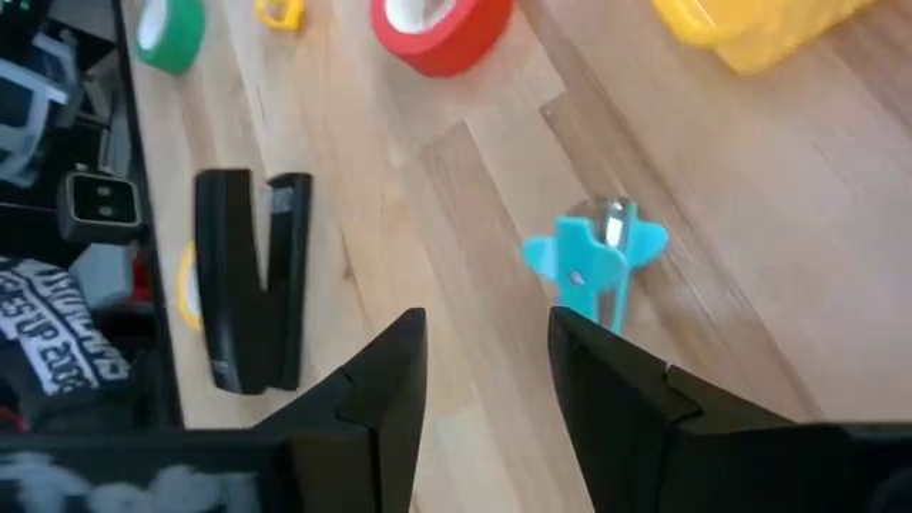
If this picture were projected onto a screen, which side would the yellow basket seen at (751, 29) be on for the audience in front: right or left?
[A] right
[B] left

[A] right

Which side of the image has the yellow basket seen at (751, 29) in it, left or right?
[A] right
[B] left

[A] right

